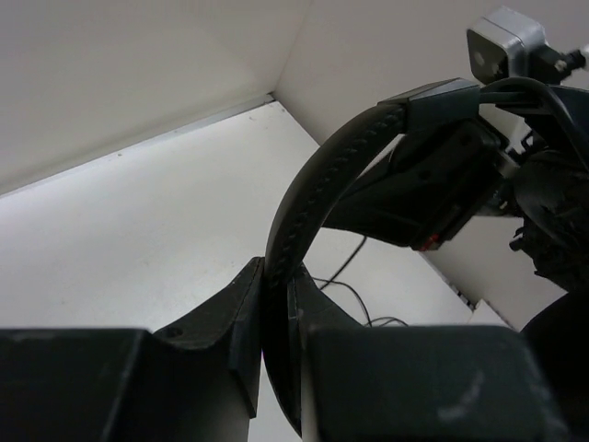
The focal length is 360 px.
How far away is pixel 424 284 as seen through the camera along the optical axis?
2.617 feet

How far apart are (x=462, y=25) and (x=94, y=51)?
1.938ft

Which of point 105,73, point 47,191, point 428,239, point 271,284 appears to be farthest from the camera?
point 47,191

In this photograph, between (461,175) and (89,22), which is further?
(89,22)

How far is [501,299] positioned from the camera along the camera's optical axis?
0.808 meters

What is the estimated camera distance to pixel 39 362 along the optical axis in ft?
0.113

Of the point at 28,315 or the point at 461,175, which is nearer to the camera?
the point at 461,175

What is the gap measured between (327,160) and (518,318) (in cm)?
87.6

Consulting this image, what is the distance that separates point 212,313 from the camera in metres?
0.087

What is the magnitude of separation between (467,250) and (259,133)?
0.540 metres

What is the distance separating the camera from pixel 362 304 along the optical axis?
2.324ft

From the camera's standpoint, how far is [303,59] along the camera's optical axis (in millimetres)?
848

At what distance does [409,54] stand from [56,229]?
0.698 metres

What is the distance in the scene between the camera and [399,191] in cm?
25.6

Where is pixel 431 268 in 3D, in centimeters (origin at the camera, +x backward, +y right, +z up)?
(-83.0, 31.1, -9.7)

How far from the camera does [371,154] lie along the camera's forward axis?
0.370ft

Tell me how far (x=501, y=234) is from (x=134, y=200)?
71.7cm

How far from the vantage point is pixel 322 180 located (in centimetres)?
11.1

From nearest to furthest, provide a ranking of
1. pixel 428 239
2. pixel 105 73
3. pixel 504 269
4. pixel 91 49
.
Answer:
1. pixel 428 239
2. pixel 91 49
3. pixel 105 73
4. pixel 504 269

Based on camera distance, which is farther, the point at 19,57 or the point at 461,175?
the point at 19,57

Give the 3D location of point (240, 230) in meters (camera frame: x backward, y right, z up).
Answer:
(-0.685, -0.107, -0.008)

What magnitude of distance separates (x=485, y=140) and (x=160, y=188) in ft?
1.882

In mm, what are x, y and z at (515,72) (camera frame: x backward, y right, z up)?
(-211, 130, 91)
